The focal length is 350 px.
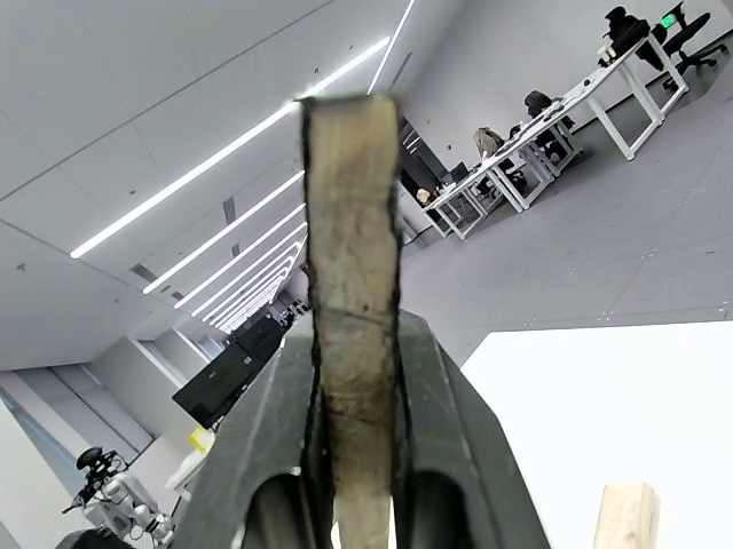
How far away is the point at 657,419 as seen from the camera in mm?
374

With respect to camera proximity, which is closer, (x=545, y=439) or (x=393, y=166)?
(x=393, y=166)

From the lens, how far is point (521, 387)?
576 mm

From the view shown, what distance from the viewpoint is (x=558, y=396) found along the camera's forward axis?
19.85 inches

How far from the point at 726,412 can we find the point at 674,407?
48 mm

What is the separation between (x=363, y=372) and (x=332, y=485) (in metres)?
0.027

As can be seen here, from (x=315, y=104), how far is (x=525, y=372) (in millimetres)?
637

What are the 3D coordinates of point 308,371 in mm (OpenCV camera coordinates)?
(-11, 15, 68)

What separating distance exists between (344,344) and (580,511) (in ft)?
1.411

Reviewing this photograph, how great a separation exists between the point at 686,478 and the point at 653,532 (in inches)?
2.32

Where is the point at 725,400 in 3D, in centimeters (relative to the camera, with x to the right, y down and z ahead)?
(35.6, 10.4, 33.6)

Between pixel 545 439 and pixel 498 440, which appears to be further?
pixel 545 439

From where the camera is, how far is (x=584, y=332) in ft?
1.864

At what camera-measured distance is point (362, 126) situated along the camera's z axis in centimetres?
5.6

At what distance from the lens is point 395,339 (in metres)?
0.064

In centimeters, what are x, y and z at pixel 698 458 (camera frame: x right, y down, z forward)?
(30.9, 15.0, 31.6)

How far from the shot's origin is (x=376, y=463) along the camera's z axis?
7.1 cm

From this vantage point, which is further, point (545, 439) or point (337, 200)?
point (545, 439)

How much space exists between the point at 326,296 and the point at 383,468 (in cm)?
3.8

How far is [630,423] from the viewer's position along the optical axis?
0.394 meters

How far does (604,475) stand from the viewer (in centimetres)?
37.0
